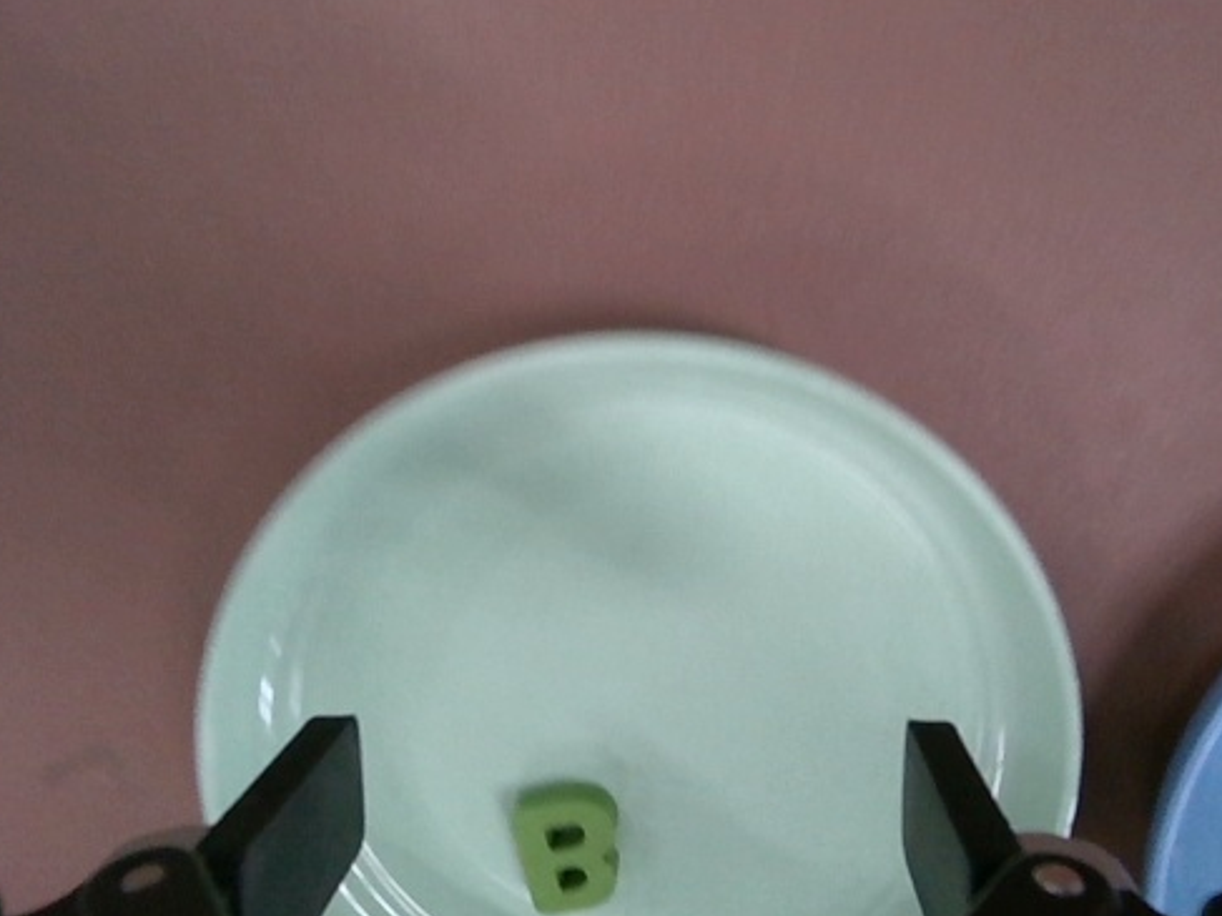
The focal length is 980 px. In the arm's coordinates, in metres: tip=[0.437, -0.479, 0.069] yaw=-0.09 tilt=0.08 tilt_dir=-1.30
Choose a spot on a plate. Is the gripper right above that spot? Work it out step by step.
Plate: at (666, 570)
Where the gripper would land: (641, 622)
Error right in the image ≈ 0.006 m
Error up in the image ≈ 0.013 m
Image right, in the arm's axes = (cos(yaw), sin(yaw)) = (cos(-0.09), sin(-0.09)) = (0.996, -0.090)
Image up, in the arm's axes = (-sin(yaw), cos(yaw)) = (0.090, 0.996)
Move = error right · image right + error up · image up = 0.006 · (0.996, -0.090) + 0.013 · (0.090, 0.996) = (0.007, 0.012) m
Goal = tip + move = (0.437, -0.479) + (0.007, 0.012) = (0.444, -0.467) m
Distance to move = √(0.007² + 0.012²) = 0.014 m
Lined up (within 0.02 m)? 0.014 < 0.02, so yes
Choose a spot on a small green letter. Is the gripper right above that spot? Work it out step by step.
Small green letter: at (565, 821)
Where the gripper would land: (641, 622)
Error right in the image ≈ -0.020 m
Error up in the image ≈ -0.048 m
Image right, in the arm's axes = (cos(yaw), sin(yaw)) = (cos(-0.09), sin(-0.09)) = (0.996, -0.090)
Image up, in the arm's axes = (-sin(yaw), cos(yaw)) = (0.090, 0.996)
Move = error right · image right + error up · image up = -0.020 · (0.996, -0.090) + (-0.048) · (0.090, 0.996) = (-0.024, -0.046) m
Goal = tip + move = (0.437, -0.479) + (-0.024, -0.046) = (0.413, -0.525) m
Distance to move = √((-0.024)² + (-0.046)²) = 0.052 m
Lined up (within 0.02 m)? 0.052 ≥ 0.02, so no
